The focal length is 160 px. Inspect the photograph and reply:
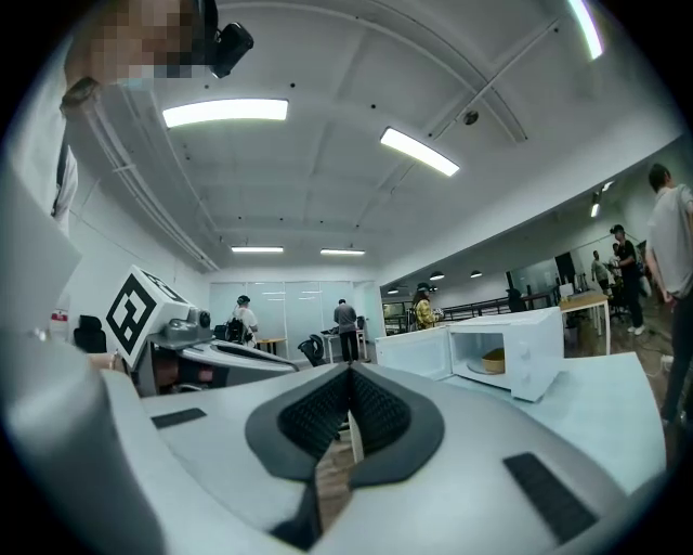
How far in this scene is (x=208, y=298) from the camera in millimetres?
3888

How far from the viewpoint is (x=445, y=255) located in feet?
10.82

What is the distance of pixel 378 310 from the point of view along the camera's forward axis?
17.965ft

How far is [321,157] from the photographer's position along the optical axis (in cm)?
246.0

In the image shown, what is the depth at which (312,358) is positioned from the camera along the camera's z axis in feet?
3.60

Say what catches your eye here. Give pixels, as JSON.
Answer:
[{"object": "microwave", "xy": [509, 350]}]

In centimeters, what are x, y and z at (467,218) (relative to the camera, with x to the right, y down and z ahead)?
(233.9, -122.8, 273.2)

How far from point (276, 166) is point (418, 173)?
9.050ft

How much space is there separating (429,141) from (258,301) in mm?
5359

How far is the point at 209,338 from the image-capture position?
153 millimetres

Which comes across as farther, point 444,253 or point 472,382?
point 444,253

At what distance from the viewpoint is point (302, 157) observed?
7.924ft

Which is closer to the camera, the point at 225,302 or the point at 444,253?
the point at 444,253

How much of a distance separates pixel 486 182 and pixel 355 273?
14.081 ft

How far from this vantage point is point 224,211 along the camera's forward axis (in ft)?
10.66

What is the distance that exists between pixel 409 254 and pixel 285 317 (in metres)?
3.92

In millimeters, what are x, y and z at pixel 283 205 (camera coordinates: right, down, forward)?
(-1553, -1750, 3482)

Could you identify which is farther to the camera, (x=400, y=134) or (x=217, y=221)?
(x=217, y=221)
